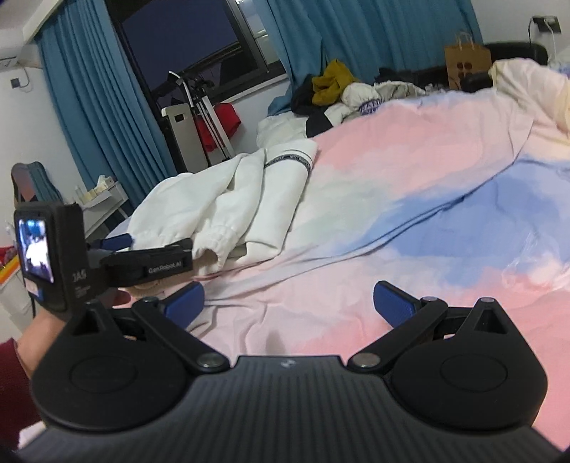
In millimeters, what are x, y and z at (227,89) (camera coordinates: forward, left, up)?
(1545, 426, 881)

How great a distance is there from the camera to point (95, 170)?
1701 millimetres

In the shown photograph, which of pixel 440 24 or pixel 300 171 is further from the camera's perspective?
pixel 440 24

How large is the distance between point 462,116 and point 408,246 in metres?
0.343

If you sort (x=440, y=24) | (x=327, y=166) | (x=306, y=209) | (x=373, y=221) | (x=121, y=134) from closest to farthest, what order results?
(x=373, y=221) → (x=306, y=209) → (x=327, y=166) → (x=440, y=24) → (x=121, y=134)

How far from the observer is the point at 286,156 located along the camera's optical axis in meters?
0.465

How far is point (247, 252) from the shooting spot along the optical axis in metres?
0.321

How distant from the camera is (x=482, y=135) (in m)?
0.345

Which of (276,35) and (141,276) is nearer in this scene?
(141,276)

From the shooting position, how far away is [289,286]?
10.39 inches

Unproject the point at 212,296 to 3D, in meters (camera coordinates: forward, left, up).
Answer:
(0.272, 0.087, -0.078)

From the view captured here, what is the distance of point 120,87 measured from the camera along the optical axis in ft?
4.625

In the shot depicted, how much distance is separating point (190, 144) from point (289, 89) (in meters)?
0.669

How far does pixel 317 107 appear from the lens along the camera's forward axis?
1154mm

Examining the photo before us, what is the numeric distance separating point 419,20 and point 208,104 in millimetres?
1406

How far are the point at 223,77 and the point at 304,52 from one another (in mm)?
664

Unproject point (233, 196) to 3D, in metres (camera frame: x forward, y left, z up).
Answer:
(0.381, 0.087, 0.040)

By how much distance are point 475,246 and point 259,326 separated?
0.216m

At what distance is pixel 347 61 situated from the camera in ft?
4.424

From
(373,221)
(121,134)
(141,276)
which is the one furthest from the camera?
(121,134)

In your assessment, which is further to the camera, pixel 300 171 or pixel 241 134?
pixel 241 134

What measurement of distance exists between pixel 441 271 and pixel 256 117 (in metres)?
1.583

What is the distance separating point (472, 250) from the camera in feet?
0.667
